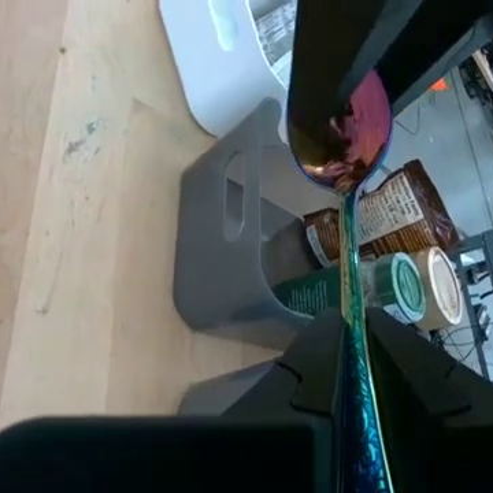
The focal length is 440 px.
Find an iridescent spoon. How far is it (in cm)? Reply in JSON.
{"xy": [340, 148], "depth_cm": 12.3}
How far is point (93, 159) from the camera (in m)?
0.253
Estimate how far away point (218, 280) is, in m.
0.232
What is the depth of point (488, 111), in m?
4.925
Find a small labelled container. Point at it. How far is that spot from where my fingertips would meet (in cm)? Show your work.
Where the fingertips would meet: at (350, 324), depth: about 10.9 cm
Small labelled container: at (444, 295), depth: about 30.7 cm
Ahead = object depth - fingertip depth = 30.7 - 10.9 = 19.8 cm
Right of the fingertips: about 8.4 cm
Down from the fingertips: about 1.4 cm
Straight-line distance = sqrt(ahead^2 + right^2 + down^2) = sqrt(19.8^2 + 8.4^2 + 1.4^2) = 21.6 cm
